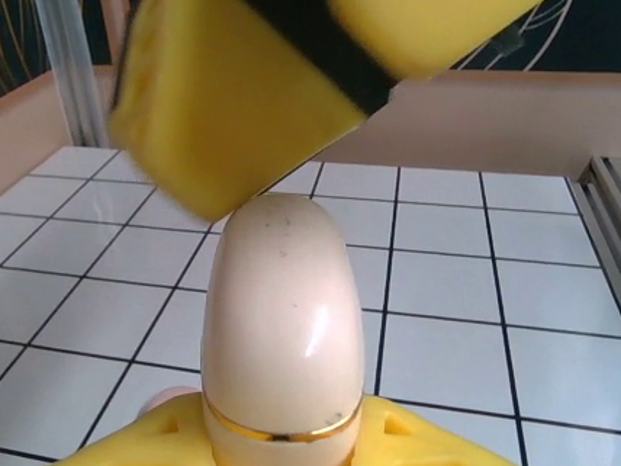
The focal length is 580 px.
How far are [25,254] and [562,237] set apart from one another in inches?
22.48

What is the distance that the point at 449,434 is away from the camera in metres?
0.078

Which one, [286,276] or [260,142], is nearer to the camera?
[286,276]

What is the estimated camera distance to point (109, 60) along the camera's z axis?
0.820m

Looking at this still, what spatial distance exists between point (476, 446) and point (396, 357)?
0.409 meters

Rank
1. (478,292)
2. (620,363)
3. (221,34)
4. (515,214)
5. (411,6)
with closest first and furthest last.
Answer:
(411,6)
(221,34)
(620,363)
(478,292)
(515,214)

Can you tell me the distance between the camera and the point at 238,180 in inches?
3.81

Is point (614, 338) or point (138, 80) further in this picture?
point (614, 338)

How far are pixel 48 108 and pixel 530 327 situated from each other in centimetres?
69.1

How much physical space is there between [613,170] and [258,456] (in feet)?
2.586

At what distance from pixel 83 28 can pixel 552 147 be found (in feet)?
2.193

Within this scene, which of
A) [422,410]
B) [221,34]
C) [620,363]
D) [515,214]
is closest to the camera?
[221,34]

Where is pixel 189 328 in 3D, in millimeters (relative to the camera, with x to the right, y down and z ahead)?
(-107, 84, 501)

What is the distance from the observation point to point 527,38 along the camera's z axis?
71.6cm

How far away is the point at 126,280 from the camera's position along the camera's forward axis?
561mm

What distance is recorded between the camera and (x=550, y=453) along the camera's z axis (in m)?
0.399

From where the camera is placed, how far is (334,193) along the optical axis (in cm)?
70.3

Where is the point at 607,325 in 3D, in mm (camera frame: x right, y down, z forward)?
(249, 78, 505)

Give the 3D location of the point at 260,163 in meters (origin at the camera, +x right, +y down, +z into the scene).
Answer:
(-0.009, -0.012, 0.099)

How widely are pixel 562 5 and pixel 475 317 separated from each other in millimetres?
410

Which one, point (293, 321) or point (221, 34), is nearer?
point (293, 321)

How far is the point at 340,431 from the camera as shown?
0.071 m

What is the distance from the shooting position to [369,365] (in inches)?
18.40
